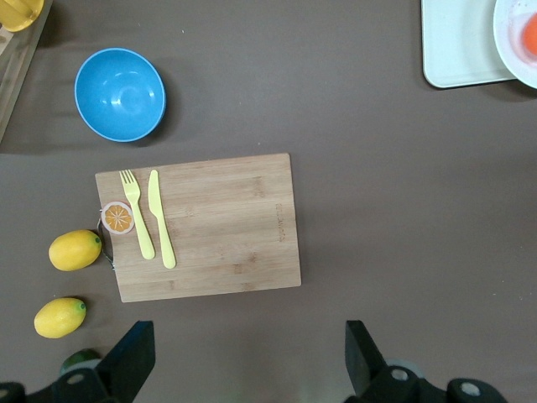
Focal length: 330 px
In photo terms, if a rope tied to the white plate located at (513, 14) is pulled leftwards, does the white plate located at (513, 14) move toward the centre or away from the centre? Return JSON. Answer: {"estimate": "toward the centre"}
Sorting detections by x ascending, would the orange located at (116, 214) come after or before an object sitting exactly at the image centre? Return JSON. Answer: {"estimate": "before"}
